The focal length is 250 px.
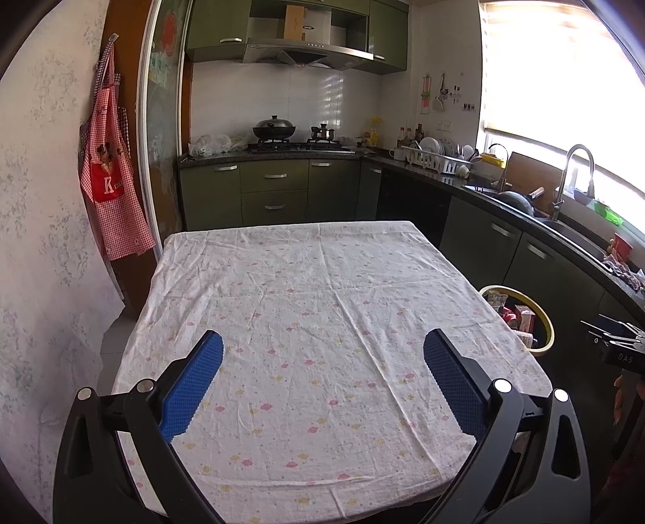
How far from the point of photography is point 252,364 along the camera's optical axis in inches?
10.56

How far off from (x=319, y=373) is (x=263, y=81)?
2.14 metres

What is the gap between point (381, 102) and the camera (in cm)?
193.7

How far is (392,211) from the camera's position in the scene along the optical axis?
4.787ft

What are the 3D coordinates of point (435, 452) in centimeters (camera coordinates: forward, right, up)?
(17.4, 11.4, -18.6)

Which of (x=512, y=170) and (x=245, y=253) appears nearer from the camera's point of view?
(x=245, y=253)

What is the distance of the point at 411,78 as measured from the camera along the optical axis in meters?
1.52

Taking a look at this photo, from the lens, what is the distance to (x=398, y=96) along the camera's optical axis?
68.08 inches

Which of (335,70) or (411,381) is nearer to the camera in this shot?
(411,381)

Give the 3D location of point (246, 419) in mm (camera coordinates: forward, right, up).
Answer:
(207, -74, -154)

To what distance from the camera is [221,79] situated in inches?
57.26

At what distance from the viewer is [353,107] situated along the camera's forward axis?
1.93m

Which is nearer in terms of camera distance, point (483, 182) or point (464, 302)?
point (464, 302)

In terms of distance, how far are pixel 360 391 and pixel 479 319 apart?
0.818 feet

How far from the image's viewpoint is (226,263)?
450 millimetres

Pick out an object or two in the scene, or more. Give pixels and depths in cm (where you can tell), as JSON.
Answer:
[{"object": "floral cloth", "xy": [315, 306], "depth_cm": 36.4}, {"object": "red checked apron", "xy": [111, 173]}]

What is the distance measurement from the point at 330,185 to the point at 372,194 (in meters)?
0.31

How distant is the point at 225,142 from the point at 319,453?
1.92 meters
